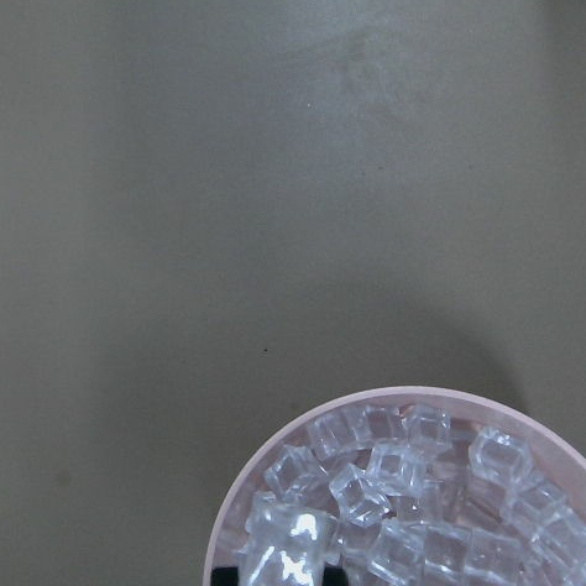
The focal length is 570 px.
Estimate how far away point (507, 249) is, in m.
0.356
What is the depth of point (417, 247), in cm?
36.3
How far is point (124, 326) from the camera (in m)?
0.388
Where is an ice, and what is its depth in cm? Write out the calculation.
Position in the image: (364, 505)
Opposite edges: (338, 475), (376, 522)
Span in pixels = sqrt((376 - 338)^2 + (522 - 475)^2) = 60 px
Physical span ≈ 3.3 cm
Distance from the camera = focal length * physical span / span in pixels = 570 * 3.3 / 60 = 31.4 cm
